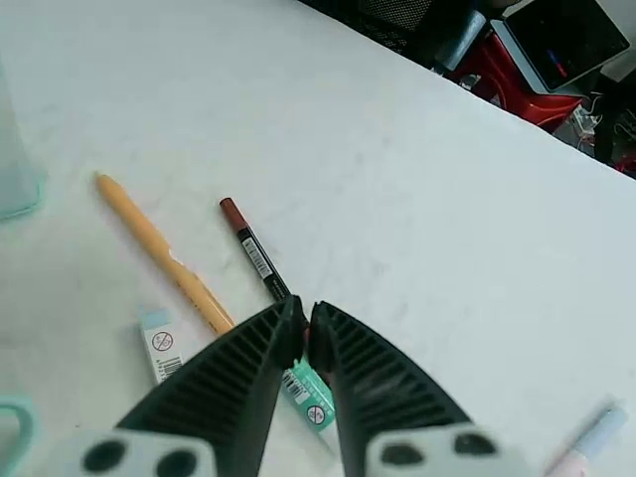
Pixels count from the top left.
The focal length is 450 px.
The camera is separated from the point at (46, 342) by 230 millimeters.
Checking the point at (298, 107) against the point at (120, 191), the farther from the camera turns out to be the point at (298, 107).
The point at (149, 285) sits 261 millimeters from the camera.
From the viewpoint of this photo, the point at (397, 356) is 109 millimeters away.
